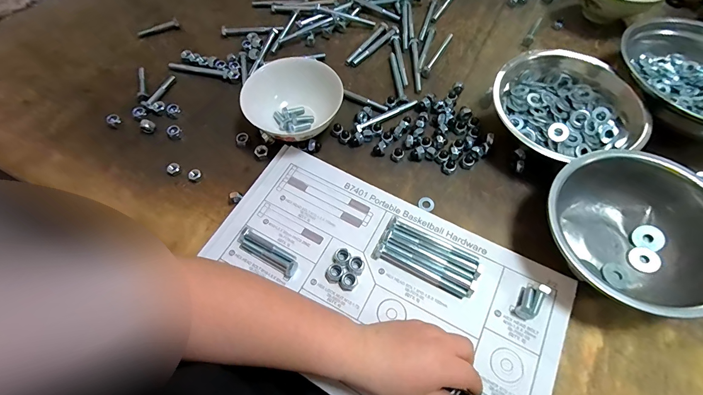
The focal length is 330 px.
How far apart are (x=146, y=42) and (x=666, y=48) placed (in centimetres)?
85.2

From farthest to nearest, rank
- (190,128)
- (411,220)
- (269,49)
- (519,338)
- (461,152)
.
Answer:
1. (269,49)
2. (190,128)
3. (461,152)
4. (411,220)
5. (519,338)

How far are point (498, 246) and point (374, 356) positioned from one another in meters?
0.207

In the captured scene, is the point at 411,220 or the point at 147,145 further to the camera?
the point at 147,145

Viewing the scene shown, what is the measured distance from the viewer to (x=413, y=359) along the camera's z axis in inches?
10.31

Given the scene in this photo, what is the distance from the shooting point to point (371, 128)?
1.509 ft

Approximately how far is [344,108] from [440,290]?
279 mm

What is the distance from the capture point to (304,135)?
420mm

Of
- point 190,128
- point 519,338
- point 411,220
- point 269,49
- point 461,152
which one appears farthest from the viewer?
point 269,49

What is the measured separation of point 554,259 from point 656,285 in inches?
3.86

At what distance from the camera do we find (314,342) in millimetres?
263

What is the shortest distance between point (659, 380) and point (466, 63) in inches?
18.56

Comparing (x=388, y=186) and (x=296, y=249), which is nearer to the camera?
(x=296, y=249)

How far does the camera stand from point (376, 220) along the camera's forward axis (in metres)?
0.398

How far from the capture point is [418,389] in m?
0.257

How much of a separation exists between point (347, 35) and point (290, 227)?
0.376 m

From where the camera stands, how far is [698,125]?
1.368 ft

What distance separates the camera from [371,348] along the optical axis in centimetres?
26.5

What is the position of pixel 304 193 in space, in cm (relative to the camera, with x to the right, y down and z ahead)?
(-6.0, -0.6, 41.7)

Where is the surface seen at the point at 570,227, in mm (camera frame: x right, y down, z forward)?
(262, 37, 390)

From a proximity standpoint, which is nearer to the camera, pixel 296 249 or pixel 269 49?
pixel 296 249

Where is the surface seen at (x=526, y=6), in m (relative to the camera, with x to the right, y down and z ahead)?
(0.318, -0.347, 0.591)

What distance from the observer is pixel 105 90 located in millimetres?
527
